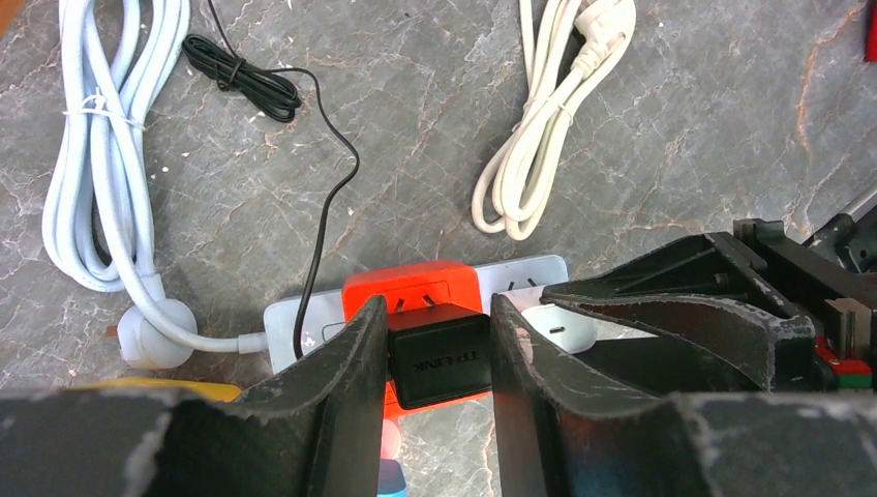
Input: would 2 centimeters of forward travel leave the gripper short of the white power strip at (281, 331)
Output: Yes
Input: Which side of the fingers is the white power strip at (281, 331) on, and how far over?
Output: Left by 8.5 centimeters
